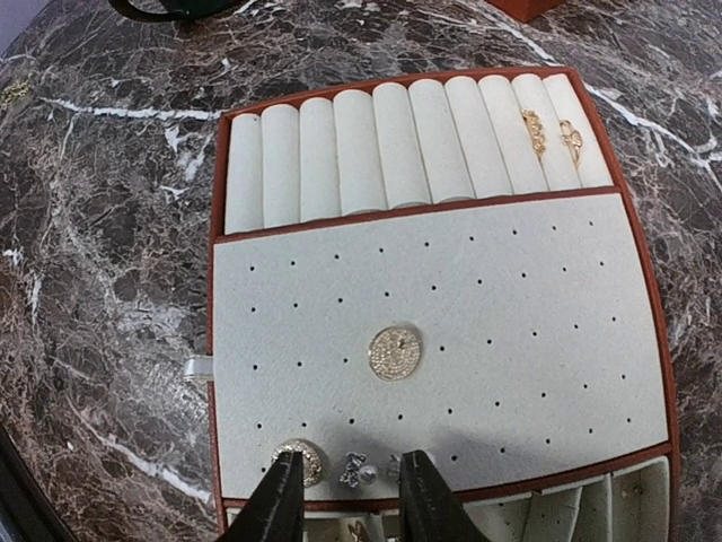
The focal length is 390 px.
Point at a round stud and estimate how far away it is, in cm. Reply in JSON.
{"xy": [396, 352], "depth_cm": 11.2}
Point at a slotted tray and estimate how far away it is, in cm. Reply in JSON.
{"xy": [403, 147], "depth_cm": 13.3}
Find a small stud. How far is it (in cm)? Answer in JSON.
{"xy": [359, 469], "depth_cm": 10.3}
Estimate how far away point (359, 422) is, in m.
0.11
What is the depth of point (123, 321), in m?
0.16
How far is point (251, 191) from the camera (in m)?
0.14
